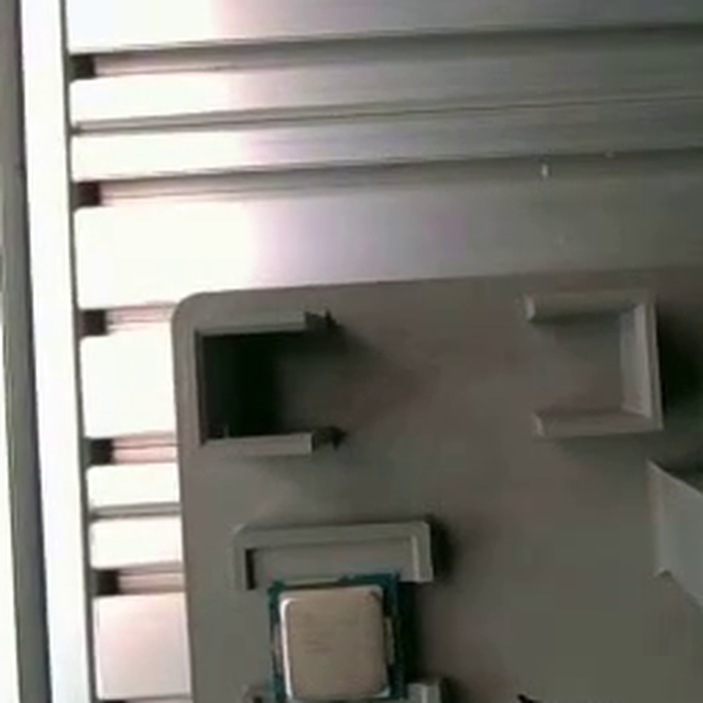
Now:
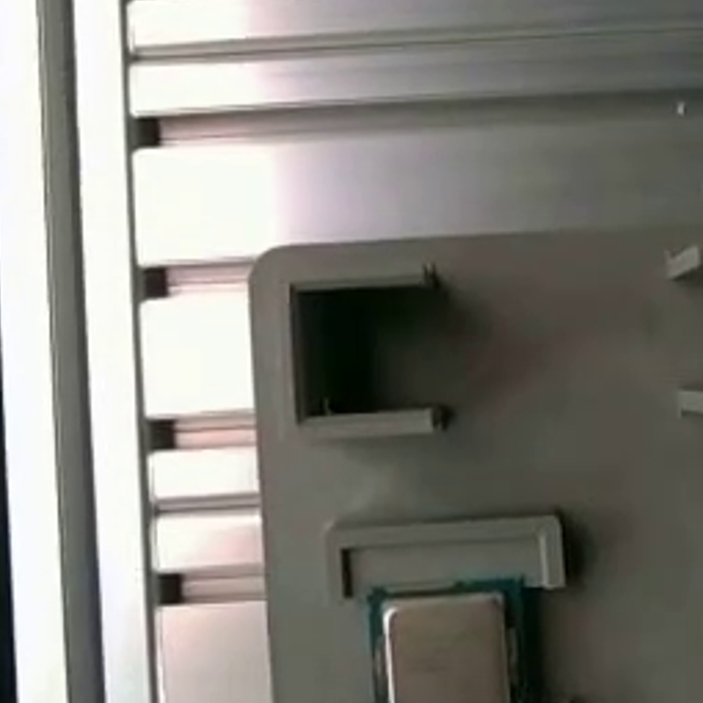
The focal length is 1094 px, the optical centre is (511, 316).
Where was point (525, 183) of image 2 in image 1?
[408, 237]
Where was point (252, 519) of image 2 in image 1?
[175, 524]
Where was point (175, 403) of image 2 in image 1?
[110, 425]
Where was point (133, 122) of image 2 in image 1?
[75, 186]
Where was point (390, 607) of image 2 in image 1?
[286, 598]
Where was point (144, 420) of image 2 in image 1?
[84, 440]
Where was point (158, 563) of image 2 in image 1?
[96, 561]
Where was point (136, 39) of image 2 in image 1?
[77, 115]
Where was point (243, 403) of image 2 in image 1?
[168, 425]
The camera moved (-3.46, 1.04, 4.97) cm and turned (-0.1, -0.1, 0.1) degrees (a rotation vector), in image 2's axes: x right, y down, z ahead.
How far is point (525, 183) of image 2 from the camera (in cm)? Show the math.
In image 1: (408, 237)
Lens distortion: small
With the camera's turn undone = (408, 237) rotated by (0.1, 0.1, -0.1) degrees = (410, 235)
Shift in x = 410 - 525 = -115 px
Pixels from centre = 410 - 511 = -101 px
Depth = (focal length * move right - pixels from centre * move ahead) / shift = (1094 * (-3.46) - (-101) * 4.97) / (-115) = (-3785.24 - (-501.97)) / (-115) = -3283.27 / (-115) = 28.6 cm
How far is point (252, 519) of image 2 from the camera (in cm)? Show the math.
In image 1: (175, 524)
Lens distortion: small
With the camera's turn undone = (175, 524) rotated by (0.1, 0.1, -0.1) degrees = (178, 522)
Shift in x = 178 - 252 = -74 px
Pixels from centre = 178 - 511 = -333 px
Depth = (focal length * move right - pixels from centre * move ahead) / shift = (1094 * (-3.46) - (-333) * 4.97) / (-74) = (-3785.24 - (-1655.01)) / (-74) = -2130.23 / (-74) = 28.8 cm
